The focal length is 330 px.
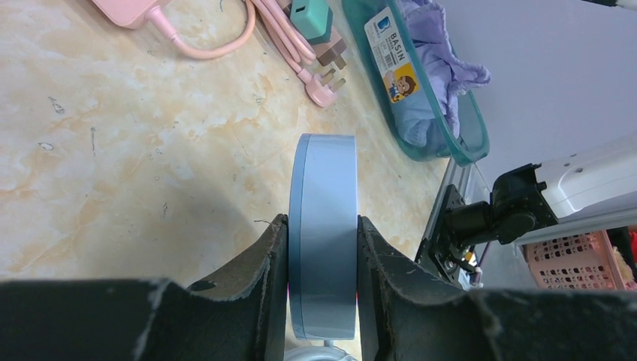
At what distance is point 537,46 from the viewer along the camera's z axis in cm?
61.9

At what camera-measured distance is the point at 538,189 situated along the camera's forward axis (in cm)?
41.7

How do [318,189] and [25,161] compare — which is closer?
[318,189]

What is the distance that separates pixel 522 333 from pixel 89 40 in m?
0.26

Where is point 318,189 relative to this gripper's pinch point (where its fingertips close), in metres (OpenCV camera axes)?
(-0.002, -0.016, -0.017)

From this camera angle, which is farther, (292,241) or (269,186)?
(269,186)

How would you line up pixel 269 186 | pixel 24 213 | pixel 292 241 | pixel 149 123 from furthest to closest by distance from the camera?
pixel 269 186
pixel 149 123
pixel 24 213
pixel 292 241

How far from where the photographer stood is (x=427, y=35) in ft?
1.66

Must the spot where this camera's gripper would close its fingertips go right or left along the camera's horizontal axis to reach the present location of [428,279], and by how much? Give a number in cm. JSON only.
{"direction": "right", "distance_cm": 2.5}

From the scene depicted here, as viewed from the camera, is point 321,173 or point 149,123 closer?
point 321,173

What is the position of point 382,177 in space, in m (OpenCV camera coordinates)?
(0.078, -0.005, 0.430)

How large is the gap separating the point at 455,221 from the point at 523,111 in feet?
1.17

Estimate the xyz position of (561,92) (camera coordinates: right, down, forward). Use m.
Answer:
(0.473, -0.176, 0.638)

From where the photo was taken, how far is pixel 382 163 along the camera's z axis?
442mm

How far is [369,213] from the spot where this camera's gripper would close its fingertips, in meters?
0.24

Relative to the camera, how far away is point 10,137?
0.529ft

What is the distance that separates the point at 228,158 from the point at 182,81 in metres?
0.07

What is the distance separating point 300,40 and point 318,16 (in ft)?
0.11

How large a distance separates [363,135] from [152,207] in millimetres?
286

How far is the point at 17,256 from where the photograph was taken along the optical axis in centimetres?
15.0

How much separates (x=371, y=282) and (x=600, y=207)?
847 mm

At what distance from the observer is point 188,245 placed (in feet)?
0.69

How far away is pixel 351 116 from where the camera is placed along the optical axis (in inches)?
16.58

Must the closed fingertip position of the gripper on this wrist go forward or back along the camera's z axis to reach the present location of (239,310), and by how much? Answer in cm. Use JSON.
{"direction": "back", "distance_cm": 10.6}

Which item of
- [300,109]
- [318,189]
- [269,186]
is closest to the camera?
[318,189]

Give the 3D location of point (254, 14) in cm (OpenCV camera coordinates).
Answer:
(-7.1, -16.8, 32.8)

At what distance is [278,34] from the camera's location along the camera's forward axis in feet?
1.09
